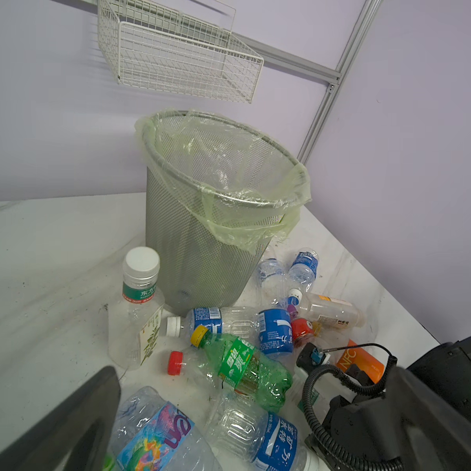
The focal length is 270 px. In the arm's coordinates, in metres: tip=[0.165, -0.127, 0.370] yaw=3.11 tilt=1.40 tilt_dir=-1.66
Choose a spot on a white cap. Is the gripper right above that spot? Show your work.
White cap: pixel (143, 259)
Spot straight below the gripper: below the picture
Error right in the picture ≈ -0.085 m
Error up in the picture ≈ 0.190 m
Picture right, in the arm's axes = (cos(yaw), sin(yaw)) = (cos(3.11), sin(3.11)) = (-1.000, 0.032)
Picture up, in the arm's axes = (-sin(yaw), cos(yaw)) = (-0.032, -1.000)
Move = error right × picture right + error up × picture up = -0.085 × (-1.000, 0.032) + 0.190 × (-0.032, -1.000) = (0.079, -0.193) m
New position = tip + move = (0.165, -0.127) + (0.079, -0.193) = (0.244, -0.320) m
Length of the move = √(0.079² + (-0.193)²) = 0.209 m
Lined up (within 0.02 m)? 0.209 ≥ 0.02, so no
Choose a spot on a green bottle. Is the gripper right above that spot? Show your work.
Green bottle: pixel (260, 378)
Spot straight below the gripper: below the picture
Error right in the picture ≈ 0.104 m
Error up in the picture ≈ 0.139 m
Picture right, in the arm's axes = (cos(yaw), sin(yaw)) = (cos(3.11), sin(3.11)) = (-1.000, 0.032)
Picture up, in the arm's axes = (-sin(yaw), cos(yaw)) = (-0.032, -1.000)
Move = error right × picture right + error up × picture up = 0.104 × (-1.000, 0.032) + 0.139 × (-0.032, -1.000) = (-0.108, -0.136) m
New position = tip + move = (0.165, -0.127) + (-0.108, -0.136) = (0.057, -0.263) m
Length of the move = √((-0.108)² + (-0.136)²) = 0.174 m
Lined up (within 0.02 m)? 0.174 ≥ 0.02, so no
